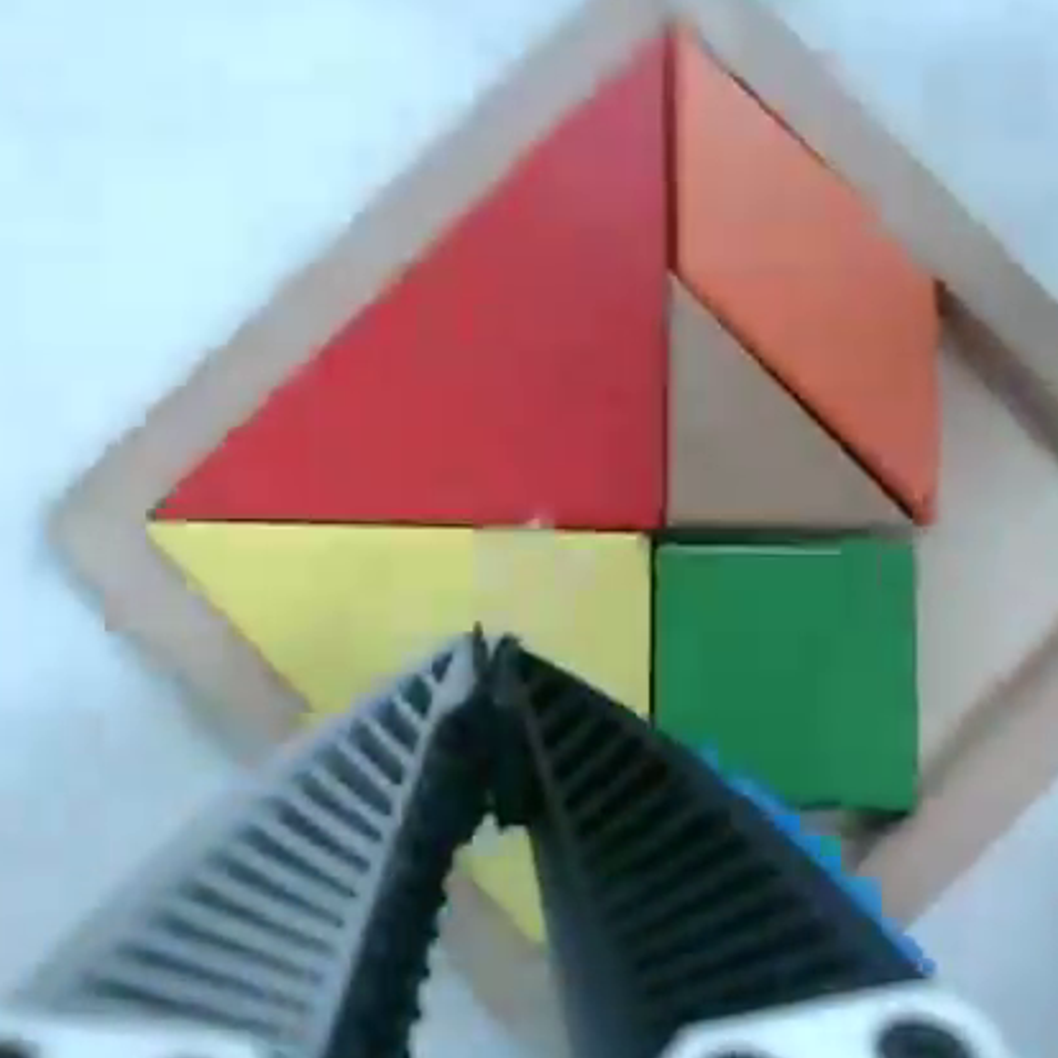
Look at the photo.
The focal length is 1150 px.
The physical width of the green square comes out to 34 millimeters.
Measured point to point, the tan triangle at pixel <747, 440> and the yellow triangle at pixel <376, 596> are 52 millimeters apart.
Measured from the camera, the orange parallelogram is 151 millimeters away.
